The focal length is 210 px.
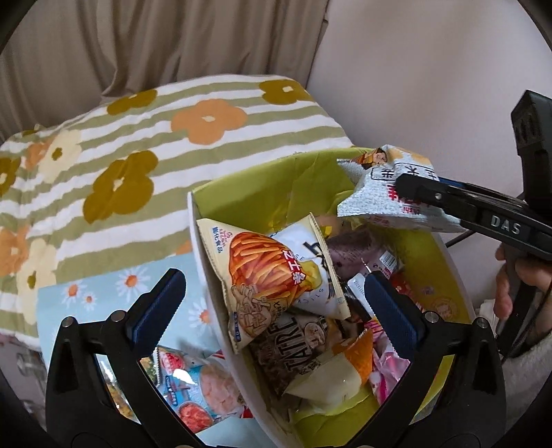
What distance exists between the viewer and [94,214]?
1.450 feet

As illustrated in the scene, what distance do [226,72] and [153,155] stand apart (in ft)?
2.509

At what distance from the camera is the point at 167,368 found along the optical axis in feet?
0.455

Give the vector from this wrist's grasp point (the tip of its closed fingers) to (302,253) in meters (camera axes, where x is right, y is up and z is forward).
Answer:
(0.022, -0.002, 0.054)

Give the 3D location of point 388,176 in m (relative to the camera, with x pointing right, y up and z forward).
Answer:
(0.087, 0.026, 0.148)

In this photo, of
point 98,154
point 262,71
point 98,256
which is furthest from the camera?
point 262,71

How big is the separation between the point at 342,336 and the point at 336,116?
108.6 cm

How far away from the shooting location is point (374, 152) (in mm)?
178

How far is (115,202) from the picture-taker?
1.580 feet

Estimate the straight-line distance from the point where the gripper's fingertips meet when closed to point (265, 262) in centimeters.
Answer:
2.9

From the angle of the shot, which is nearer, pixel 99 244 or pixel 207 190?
pixel 207 190

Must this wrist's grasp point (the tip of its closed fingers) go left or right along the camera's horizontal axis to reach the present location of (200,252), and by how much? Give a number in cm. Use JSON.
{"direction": "left", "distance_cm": 6.2}

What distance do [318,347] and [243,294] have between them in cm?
10.5

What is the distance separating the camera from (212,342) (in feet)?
0.737

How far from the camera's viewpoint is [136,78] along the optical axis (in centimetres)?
76.9

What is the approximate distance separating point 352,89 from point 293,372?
1074 mm

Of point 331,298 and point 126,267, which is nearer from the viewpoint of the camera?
point 331,298

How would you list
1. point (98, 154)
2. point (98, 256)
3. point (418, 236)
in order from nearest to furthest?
point (418, 236) < point (98, 256) < point (98, 154)

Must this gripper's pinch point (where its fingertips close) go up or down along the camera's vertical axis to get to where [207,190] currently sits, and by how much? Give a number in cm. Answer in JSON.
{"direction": "up", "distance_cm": 5.4}

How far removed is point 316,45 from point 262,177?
45.97 inches

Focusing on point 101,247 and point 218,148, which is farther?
point 218,148

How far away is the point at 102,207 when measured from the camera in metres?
0.461

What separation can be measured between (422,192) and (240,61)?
1277 millimetres

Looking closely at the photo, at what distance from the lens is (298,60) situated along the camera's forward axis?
101.8cm

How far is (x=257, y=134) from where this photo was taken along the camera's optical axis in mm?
709

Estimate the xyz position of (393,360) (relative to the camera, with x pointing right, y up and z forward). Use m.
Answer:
(0.114, -0.148, 0.147)

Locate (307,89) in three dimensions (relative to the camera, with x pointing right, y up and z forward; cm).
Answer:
(18.9, 76.7, 118.0)
